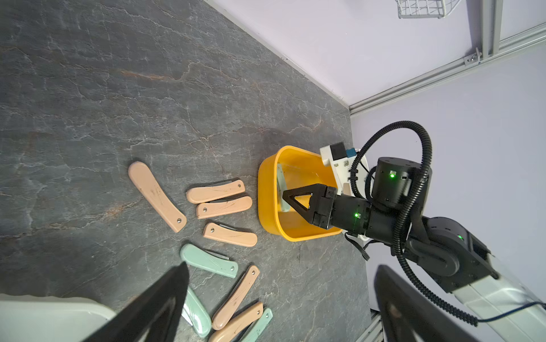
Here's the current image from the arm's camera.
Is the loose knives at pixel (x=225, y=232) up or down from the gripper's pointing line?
Down.
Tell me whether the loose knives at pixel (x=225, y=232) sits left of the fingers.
Yep.
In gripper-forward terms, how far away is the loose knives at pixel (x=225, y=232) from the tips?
Approx. 170 millimetres.
